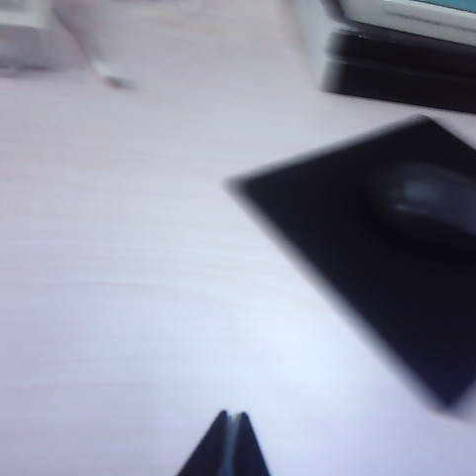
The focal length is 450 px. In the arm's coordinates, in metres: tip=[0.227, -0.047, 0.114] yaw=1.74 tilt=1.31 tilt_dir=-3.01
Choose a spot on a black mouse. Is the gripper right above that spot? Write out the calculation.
Black mouse: at (434, 205)
Where the gripper would land: below the image
Offset right in the image ≈ 0.109 m
Offset up in the image ≈ 0.163 m
Image right, in the arm's axes = (cos(yaw), sin(yaw)) = (cos(1.74), sin(1.74)) = (-0.168, 0.986)
Image up, in the arm's axes = (-sin(yaw), cos(yaw)) = (-0.986, -0.168)
Move = offset right × image right + offset up × image up = 0.109 × (-0.168, 0.986) + 0.163 × (-0.986, -0.168) = (-0.179, 0.080) m
New position = tip + move = (0.227, -0.047) + (-0.179, 0.080) = (0.048, 0.033) m
Length of the move = √((-0.179)² + 0.080²) = 0.196 m
Lined up (within 0.02 m)? 0.196 ≥ 0.02, so no
